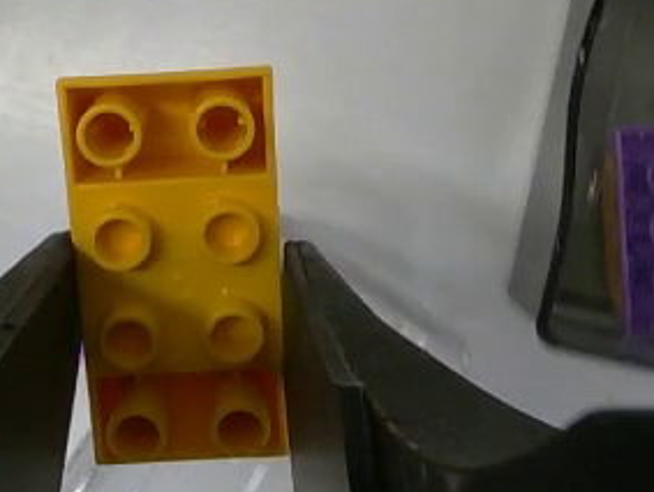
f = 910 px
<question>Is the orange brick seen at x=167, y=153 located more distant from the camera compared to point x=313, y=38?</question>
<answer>No.</answer>
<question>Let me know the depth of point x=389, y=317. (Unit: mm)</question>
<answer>Approximately 317 mm.</answer>
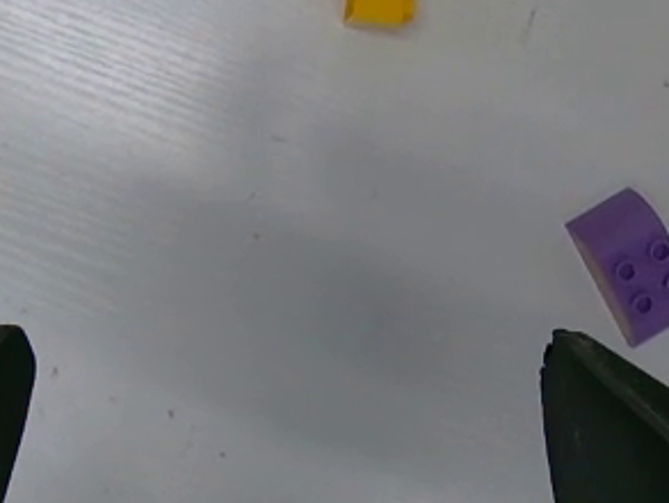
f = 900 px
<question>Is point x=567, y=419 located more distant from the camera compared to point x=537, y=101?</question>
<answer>No.</answer>
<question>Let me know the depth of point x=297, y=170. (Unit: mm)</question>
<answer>Approximately 368 mm.</answer>
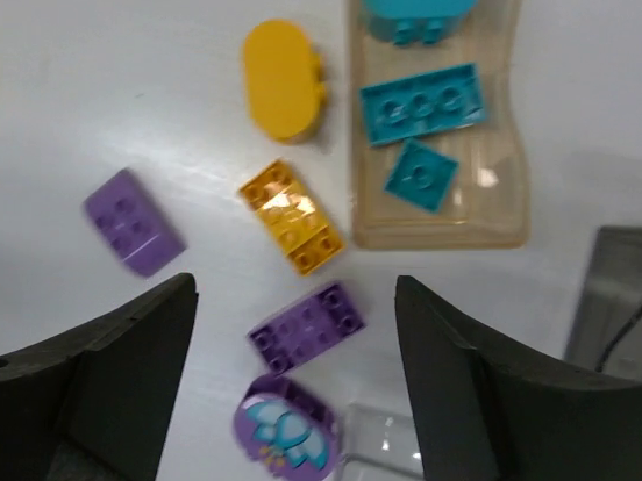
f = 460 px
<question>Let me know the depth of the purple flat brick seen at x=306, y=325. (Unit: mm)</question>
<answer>Approximately 261 mm.</answer>
